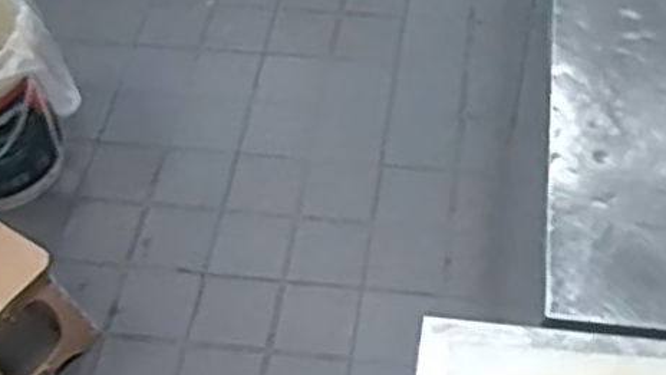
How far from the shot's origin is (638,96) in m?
0.928

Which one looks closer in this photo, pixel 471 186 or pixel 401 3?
pixel 471 186

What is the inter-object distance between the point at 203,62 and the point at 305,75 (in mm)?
243

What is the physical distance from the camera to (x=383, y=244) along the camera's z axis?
190.2 centimetres

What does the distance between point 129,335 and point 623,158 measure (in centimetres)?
111.9

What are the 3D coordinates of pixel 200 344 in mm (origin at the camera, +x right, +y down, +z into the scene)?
(-244, 288, 1742)

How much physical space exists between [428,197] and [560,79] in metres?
1.051

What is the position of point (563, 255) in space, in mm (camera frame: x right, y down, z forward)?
(201, 59, 820)

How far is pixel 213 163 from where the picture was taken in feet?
6.708

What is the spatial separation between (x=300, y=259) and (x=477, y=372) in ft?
3.765

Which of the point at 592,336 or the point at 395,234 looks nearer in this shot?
the point at 592,336

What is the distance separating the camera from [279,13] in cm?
237.0

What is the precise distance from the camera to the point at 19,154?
1.856 m

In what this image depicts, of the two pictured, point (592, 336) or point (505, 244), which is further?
point (505, 244)

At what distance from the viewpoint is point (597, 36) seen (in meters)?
0.993

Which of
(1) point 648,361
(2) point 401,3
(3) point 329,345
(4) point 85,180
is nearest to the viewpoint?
(1) point 648,361

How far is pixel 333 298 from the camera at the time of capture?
5.982 feet

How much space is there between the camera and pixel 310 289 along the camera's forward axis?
183.5cm

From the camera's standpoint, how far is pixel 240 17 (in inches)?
92.78

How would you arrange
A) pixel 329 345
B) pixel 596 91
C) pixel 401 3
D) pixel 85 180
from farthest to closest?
pixel 401 3 → pixel 85 180 → pixel 329 345 → pixel 596 91

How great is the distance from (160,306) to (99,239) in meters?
0.201

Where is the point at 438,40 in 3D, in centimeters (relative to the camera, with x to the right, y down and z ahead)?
(25.4, -35.0, 230.5)

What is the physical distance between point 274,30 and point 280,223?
0.604 meters
